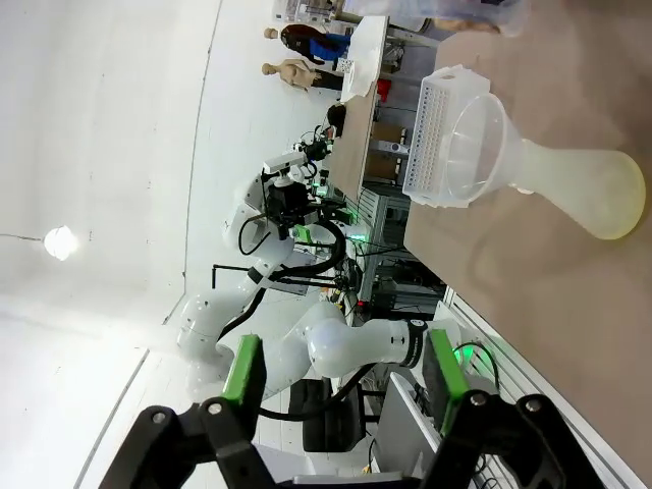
Operator: Tell me the distance from the viewpoint to pixel <29, 142>.
Robot: 3.35 metres
Operator: Please tell me the depth of pixel <129, 326> as seen from the camera.
Robot: 3.58 metres
Operator: Which one's further back, pixel <116, 327> or the flask at pixel <583, 191>?
Robot: pixel <116, 327>
Operator: Looking at this photo, is pixel <491, 102> or pixel <89, 105> farther from where the picture was taken?
Robot: pixel <89, 105>
Operator: Estimate how far from the lens pixel <151, 327> is.
Robot: 3.64 metres
Operator: Quick one: depth of pixel <93, 89>?
Robot: 3.37 metres
Operator: Please give distance of pixel <151, 327> from the flask at pixel <583, 191>.
Robot: 4.09 metres
Operator: In three-dimensional space, how far apart are pixel <93, 89> and pixel <89, 105>?
Robot: 0.20 metres
